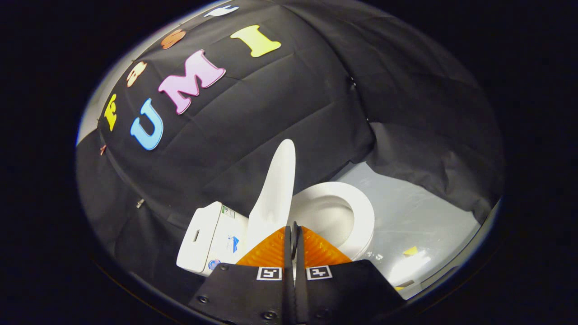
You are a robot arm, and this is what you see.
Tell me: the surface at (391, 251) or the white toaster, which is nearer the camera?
I can't see the white toaster here.

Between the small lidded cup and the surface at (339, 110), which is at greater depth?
This photo doesn't show any small lidded cup.

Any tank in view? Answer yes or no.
Yes

